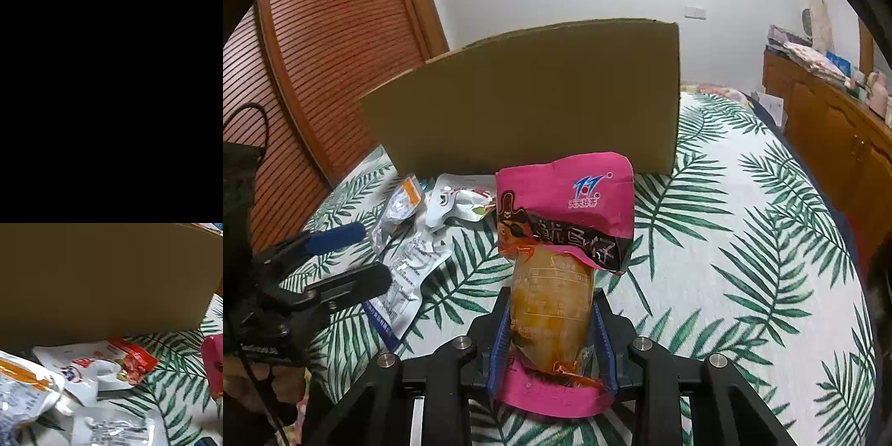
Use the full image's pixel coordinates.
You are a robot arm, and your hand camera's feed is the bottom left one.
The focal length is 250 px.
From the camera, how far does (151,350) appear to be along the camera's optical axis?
9.53 inches

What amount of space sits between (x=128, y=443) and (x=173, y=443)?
0.04 meters

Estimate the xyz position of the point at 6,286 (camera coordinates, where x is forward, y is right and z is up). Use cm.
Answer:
(16.2, -7.4, 3.6)

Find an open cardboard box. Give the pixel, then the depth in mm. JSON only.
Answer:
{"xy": [59, 274], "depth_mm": 176}

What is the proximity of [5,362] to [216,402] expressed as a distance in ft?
0.58

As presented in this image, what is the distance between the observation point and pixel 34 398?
0.465ft

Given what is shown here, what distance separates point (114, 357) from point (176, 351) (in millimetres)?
75

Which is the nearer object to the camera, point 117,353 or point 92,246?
point 92,246

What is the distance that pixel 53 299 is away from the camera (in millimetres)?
187

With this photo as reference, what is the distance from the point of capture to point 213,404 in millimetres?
196

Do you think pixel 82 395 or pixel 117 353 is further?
pixel 117 353

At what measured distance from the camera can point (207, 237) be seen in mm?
212

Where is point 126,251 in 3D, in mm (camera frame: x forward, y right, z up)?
(188, 13, 66)

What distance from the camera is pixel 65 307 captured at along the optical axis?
7.75 inches

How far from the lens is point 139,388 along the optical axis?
7.68 inches

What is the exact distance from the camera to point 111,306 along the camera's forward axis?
0.714ft

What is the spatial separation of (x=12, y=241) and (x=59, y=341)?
0.333ft
